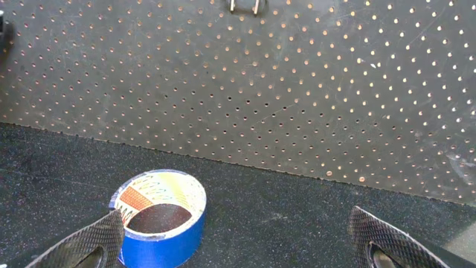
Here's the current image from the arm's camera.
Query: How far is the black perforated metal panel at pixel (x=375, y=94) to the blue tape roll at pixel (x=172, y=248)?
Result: 11.7 inches
